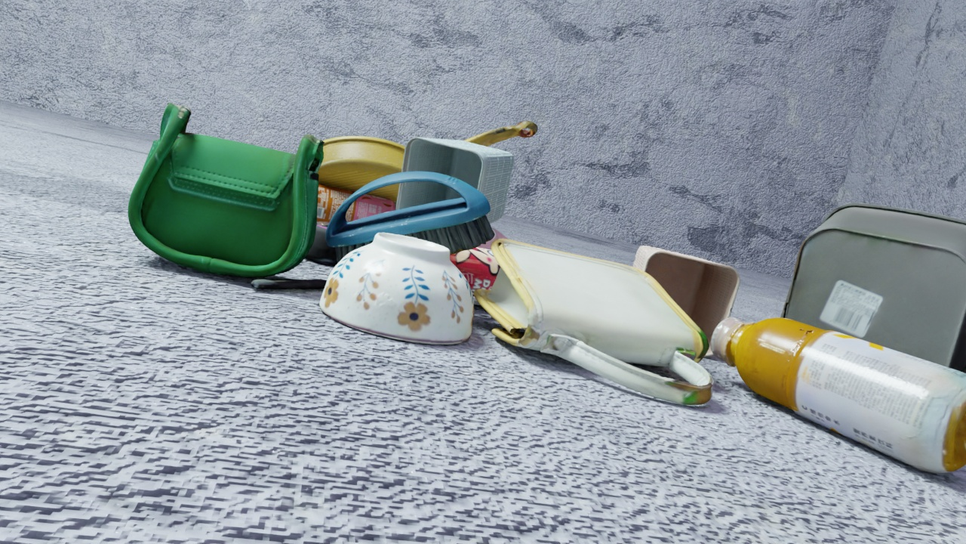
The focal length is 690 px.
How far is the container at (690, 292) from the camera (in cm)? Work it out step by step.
Edges: (640, 246), (719, 322)
True size across the view ≈ 11.2 cm
Size in the image = sqrt((719 - 640)^2 + (322 - 246)^2) = 110 px
Depth = focal length * true size / size in the image = 690 * 11.2 / 110 = 70.3 cm
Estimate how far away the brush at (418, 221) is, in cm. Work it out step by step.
Edges: (329, 221), (489, 211)
True size across the view ≈ 13.2 cm
Size in the image = sqrt((489 - 329)^2 + (221 - 211)^2) = 160 px
Depth = focal length * true size / size in the image = 690 * 13.2 / 160 = 56.9 cm
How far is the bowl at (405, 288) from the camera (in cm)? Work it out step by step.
Edges: (319, 302), (473, 302)
True size across the view ≈ 11.3 cm
Size in the image = 473 - 319 = 154 px
Depth = focal length * true size / size in the image = 690 * 11.3 / 154 = 50.6 cm
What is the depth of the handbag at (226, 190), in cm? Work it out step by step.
Edges: (134, 184), (316, 225)
True size across the view ≈ 14.3 cm
Size in the image = sqrt((316 - 134)^2 + (225 - 184)^2) = 187 px
Depth = focal length * true size / size in the image = 690 * 14.3 / 187 = 52.8 cm
